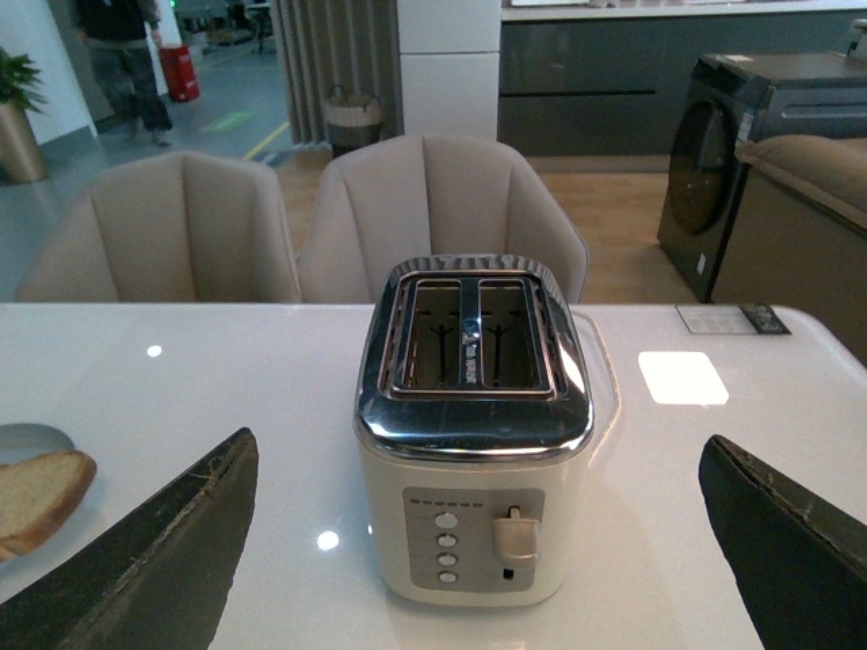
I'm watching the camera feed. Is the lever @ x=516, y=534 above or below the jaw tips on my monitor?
Below.
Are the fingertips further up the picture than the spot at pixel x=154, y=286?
No.
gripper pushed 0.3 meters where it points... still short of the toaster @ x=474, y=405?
No.
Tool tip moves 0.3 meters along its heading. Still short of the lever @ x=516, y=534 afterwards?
No.
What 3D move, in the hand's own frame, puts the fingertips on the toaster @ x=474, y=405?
Right by 0.016 meters / down by 0.133 meters / forward by 0.185 meters.
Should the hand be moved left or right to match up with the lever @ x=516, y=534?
right
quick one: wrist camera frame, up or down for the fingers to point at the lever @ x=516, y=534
down
